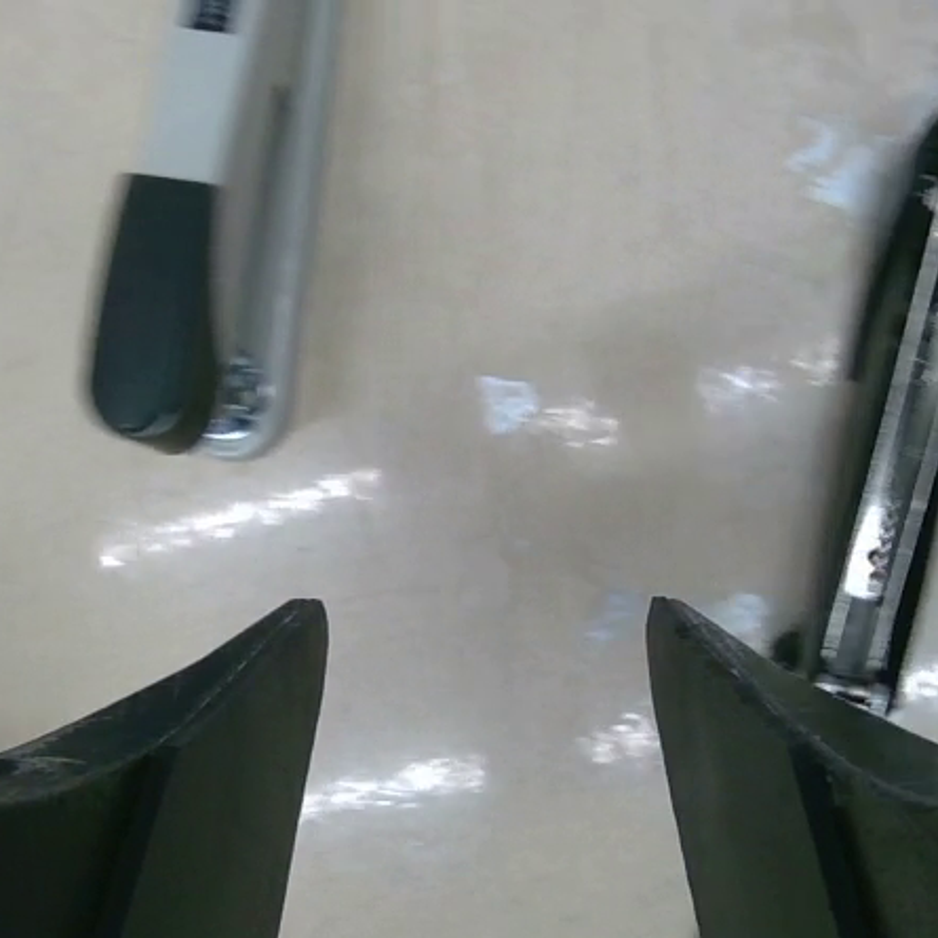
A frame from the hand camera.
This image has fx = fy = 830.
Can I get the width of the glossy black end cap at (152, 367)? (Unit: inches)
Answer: Maybe 1.1 in.
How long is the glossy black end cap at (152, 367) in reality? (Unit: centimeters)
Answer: Somewhere around 6.3 cm.
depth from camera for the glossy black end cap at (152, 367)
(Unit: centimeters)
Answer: Looks like 19.7 cm.
